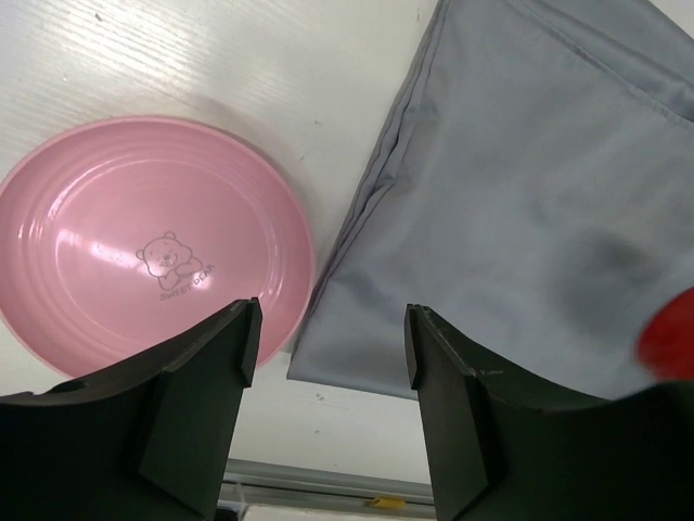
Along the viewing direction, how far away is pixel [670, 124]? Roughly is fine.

That's 36cm.

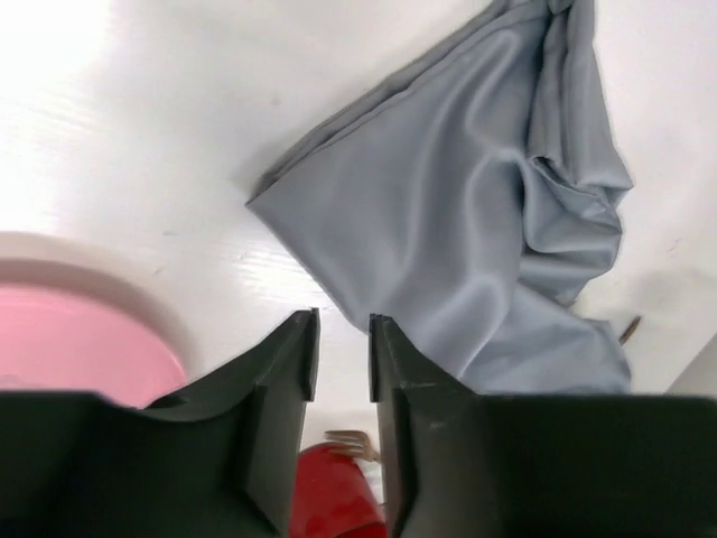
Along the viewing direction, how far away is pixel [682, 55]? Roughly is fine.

That's 34cm.

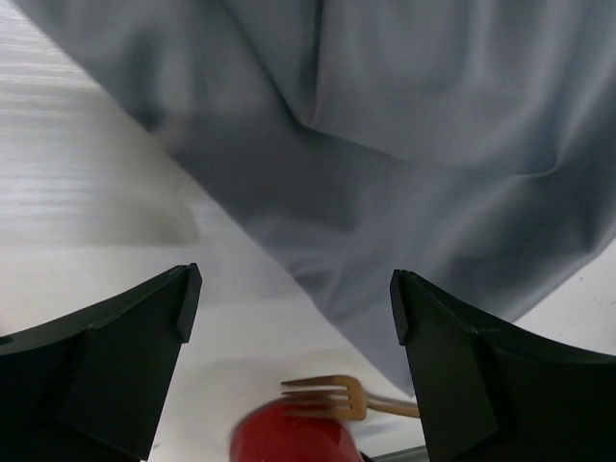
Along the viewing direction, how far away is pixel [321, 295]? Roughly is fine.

That's 18cm.

